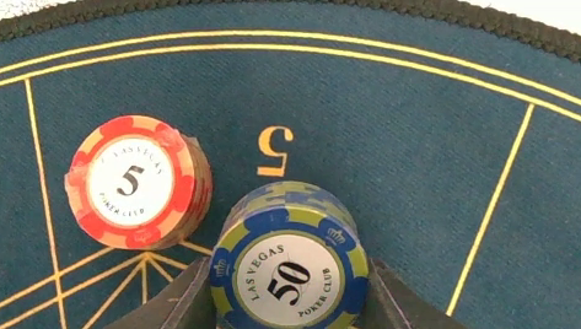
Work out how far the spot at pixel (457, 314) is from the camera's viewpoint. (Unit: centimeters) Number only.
15.0
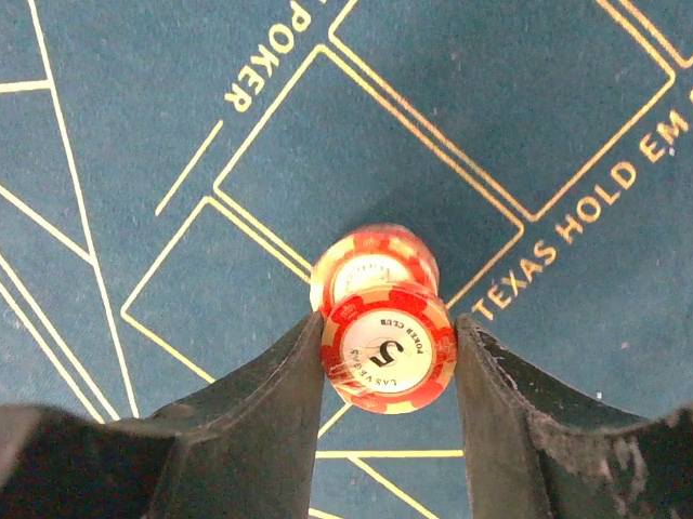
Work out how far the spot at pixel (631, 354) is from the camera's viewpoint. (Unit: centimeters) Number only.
15.7
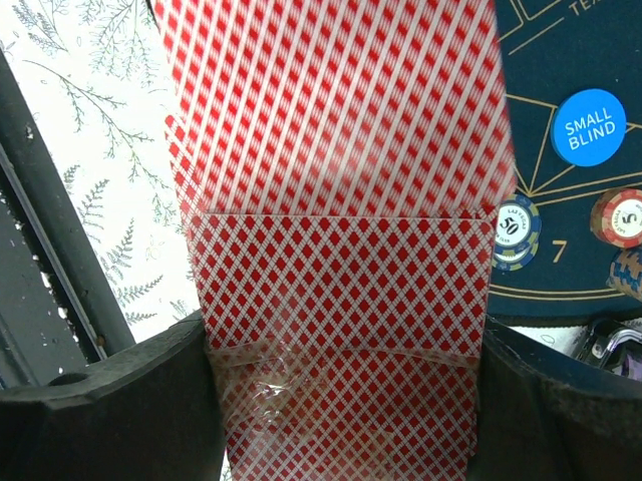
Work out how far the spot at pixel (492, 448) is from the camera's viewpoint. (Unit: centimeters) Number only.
8.7
